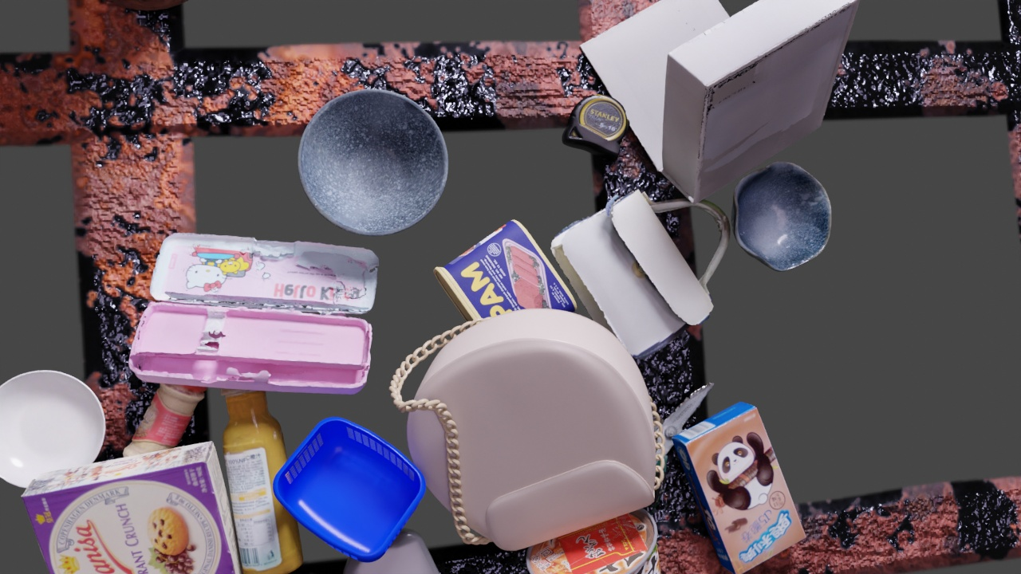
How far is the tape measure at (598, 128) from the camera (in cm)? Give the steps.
Endpoints: (610, 97), (587, 151)
Real size ~ 6.1 cm
Size in pixels = sqrt((610 - 587)**2 + (151 - 97)**2) = 59 px
Focal length ~ 730 px
Distance from the camera = focal length * real size / size in pixels = 730 * 6.1 / 59 = 75.5 cm
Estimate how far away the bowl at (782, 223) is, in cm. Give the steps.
Endpoints: (782, 162), (782, 271)
Real size ~ 11.4 cm
Size in pixels = 271 - 162 = 109 px
Distance from the camera = focal length * real size / size in pixels = 730 * 11.4 / 109 = 76.3 cm
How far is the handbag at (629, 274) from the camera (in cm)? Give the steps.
Endpoints: (581, 303), (727, 217)
Real size ~ 16.9 cm
Size in pixels = sqrt((727 - 581)**2 + (303 - 217)**2) = 169 px
Distance from the camera = focal length * real size / size in pixels = 730 * 16.9 / 169 = 73.0 cm
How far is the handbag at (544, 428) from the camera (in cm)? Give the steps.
Endpoints: (414, 461), (646, 387)
Real size ~ 21.6 cm
Size in pixels = sqrt((646 - 414)**2 + (461 - 387)**2) = 244 px
Distance from the camera = focal length * real size / size in pixels = 730 * 21.6 / 244 = 64.6 cm
